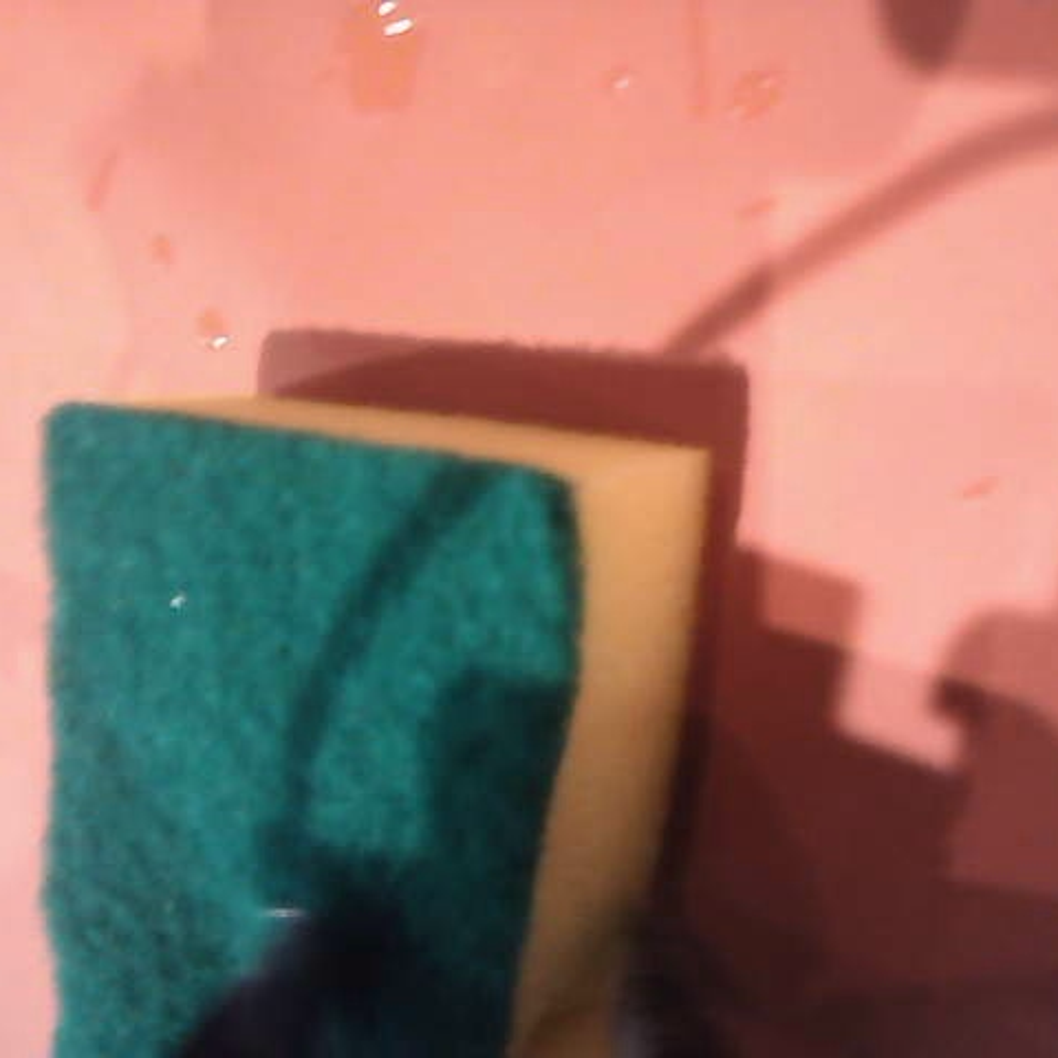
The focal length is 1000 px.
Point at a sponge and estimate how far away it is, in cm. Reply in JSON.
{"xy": [333, 706], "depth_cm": 9.4}
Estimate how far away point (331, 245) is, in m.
0.131
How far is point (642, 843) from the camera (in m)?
0.105
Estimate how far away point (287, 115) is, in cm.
13.3
